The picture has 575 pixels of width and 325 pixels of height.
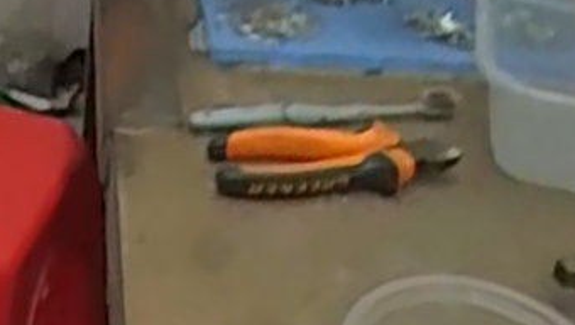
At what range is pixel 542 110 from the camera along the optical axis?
2.286 feet

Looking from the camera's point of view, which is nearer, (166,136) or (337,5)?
(166,136)

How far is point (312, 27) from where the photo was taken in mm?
856

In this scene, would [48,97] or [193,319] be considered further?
[48,97]

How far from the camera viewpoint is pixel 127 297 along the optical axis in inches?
24.20

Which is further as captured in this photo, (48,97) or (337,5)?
(48,97)

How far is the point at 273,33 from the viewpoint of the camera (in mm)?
838

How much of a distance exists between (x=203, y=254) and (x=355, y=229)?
9.7 cm

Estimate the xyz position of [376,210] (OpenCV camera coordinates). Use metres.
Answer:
(0.051, 0.028, 0.707)

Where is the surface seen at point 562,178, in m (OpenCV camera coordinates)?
(0.161, 0.009, 0.726)

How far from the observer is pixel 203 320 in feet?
1.987

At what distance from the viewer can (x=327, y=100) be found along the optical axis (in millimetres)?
782

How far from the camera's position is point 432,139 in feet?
2.480

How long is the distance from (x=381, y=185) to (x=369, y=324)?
0.570ft

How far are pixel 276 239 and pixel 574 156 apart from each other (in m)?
0.181

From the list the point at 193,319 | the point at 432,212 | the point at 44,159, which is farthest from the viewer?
the point at 44,159

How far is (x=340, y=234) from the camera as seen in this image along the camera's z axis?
0.688 meters

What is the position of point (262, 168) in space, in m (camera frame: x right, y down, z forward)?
(-0.014, 0.003, 0.703)

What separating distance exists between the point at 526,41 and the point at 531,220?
7.44 inches

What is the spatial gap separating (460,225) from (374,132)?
7.3cm

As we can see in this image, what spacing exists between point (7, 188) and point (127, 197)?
46.6cm

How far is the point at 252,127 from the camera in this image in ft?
2.406

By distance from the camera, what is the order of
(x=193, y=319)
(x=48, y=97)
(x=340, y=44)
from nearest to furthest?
(x=193, y=319), (x=340, y=44), (x=48, y=97)
